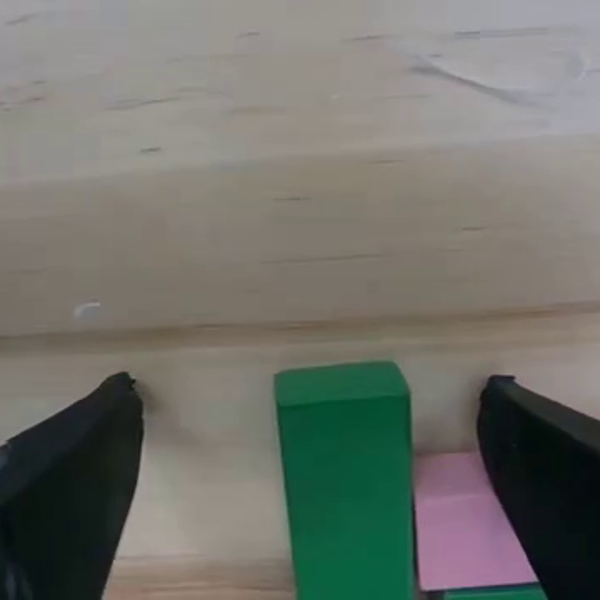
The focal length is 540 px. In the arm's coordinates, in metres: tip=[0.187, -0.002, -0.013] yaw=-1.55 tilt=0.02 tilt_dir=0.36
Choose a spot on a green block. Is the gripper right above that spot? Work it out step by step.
Green block: pixel (344, 402)
Where the gripper would land: (314, 399)
Error right in the image ≈ 0.004 m
Error up in the image ≈ 0.006 m
Image right, in the arm's axes = (cos(yaw), sin(yaw)) = (cos(-1.55), sin(-1.55)) = (0.021, -1.000)
Image up, in the arm's axes = (-sin(yaw), cos(yaw)) = (1.000, 0.021)
Move = error right × image right + error up × image up = 0.004 × (0.021, -1.000) + 0.006 × (1.000, 0.021) = (0.006, -0.004) m
Goal = tip + move = (0.187, -0.002) + (0.006, -0.004) = (0.193, -0.006) m
Distance to move = √(0.006² + (-0.004)²) = 0.007 m
Lined up (within 0.02 m)? 0.007 < 0.02, so yes
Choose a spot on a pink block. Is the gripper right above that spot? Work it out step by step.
Pink block: pixel (469, 550)
Where the gripper would land: (314, 399)
Error right in the image ≈ 0.029 m
Error up in the image ≈ -0.026 m
Image right, in the arm's axes = (cos(yaw), sin(yaw)) = (cos(-1.55), sin(-1.55)) = (0.021, -1.000)
Image up, in the arm's axes = (-sin(yaw), cos(yaw)) = (1.000, 0.021)
Move = error right × image right + error up × image up = 0.029 × (0.021, -1.000) + (-0.026) × (1.000, 0.021) = (-0.025, -0.030) m
Goal = tip + move = (0.187, -0.002) + (-0.025, -0.030) = (0.162, -0.032) m
Distance to move = √((-0.025)² + (-0.030)²) = 0.039 m
Lined up (within 0.02 m)? 0.039 ≥ 0.02, so no
